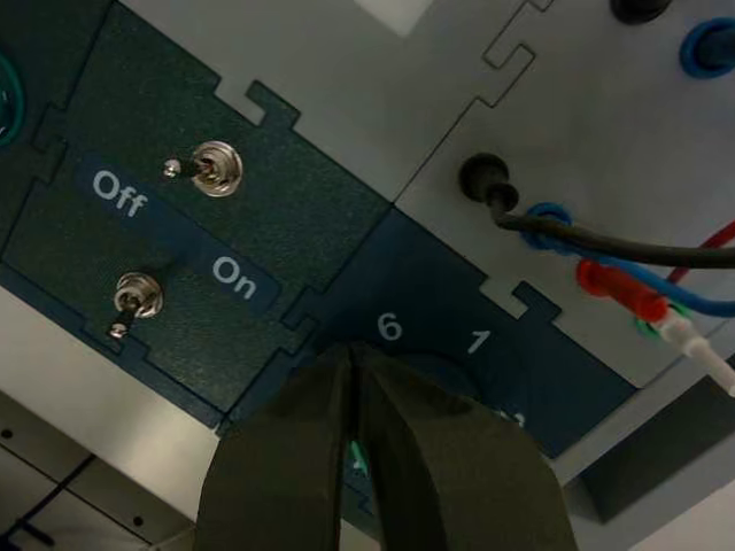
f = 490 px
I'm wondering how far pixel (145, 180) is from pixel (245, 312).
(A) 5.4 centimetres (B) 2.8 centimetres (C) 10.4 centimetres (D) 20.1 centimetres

A

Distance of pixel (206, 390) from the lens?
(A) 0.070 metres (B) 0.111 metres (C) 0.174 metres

C

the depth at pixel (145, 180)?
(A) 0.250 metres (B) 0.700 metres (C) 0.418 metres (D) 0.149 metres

D

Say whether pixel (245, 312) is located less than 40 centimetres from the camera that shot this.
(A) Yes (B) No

A

